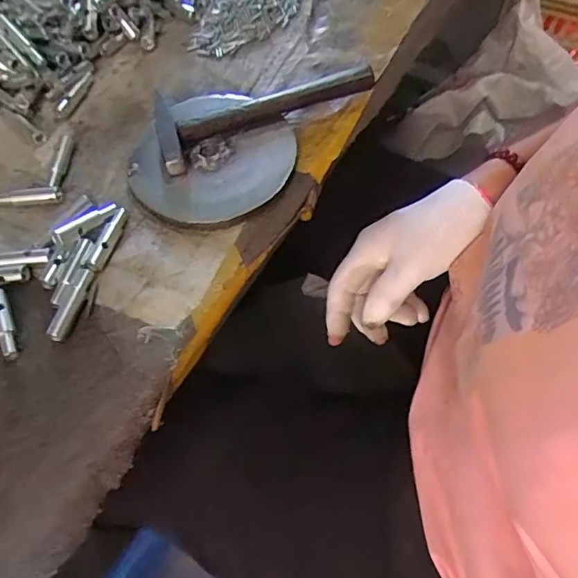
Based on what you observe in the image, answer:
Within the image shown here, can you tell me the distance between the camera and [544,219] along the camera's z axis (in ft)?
0.919

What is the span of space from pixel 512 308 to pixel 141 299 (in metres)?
0.226

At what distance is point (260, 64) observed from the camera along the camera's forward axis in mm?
454

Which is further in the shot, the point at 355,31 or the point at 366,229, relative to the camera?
the point at 355,31

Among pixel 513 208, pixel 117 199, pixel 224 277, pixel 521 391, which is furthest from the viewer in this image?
pixel 117 199

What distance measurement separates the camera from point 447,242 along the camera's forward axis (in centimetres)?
37.9

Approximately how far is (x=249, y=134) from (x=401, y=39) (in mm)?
173

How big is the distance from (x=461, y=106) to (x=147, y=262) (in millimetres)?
526

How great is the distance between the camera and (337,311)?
0.416 m

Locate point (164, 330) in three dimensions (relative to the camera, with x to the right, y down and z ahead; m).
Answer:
(-0.079, 0.027, 0.329)

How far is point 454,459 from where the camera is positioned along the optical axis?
1.126ft

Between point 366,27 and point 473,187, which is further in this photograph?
point 366,27

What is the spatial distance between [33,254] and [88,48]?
220 mm

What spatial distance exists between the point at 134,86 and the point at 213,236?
0.609ft

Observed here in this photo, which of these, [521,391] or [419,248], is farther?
[419,248]

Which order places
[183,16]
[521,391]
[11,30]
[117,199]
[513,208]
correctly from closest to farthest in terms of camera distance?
[521,391]
[513,208]
[117,199]
[11,30]
[183,16]

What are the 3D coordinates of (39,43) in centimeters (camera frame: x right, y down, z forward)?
(-22.3, -22.0, 46.4)

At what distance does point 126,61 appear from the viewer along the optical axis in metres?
0.483

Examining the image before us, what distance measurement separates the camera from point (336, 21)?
0.478 m

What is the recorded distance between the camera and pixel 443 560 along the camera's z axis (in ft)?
1.115

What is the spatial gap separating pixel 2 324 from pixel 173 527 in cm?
19.9

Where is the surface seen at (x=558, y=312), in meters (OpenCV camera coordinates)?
(0.125, 0.011, 0.242)

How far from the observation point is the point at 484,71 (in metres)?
0.824
